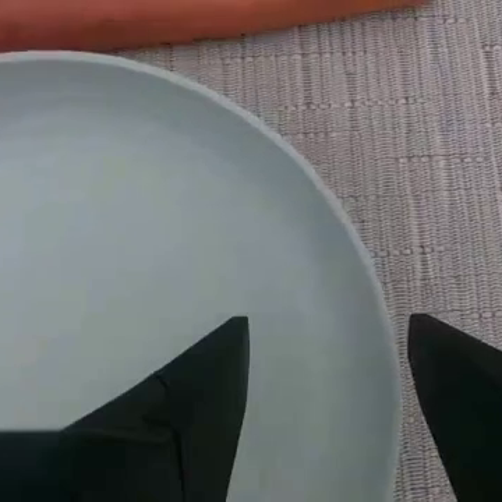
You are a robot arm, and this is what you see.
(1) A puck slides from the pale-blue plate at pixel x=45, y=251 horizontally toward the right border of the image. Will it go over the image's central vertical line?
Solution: yes
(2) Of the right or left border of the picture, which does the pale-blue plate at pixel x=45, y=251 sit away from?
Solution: right
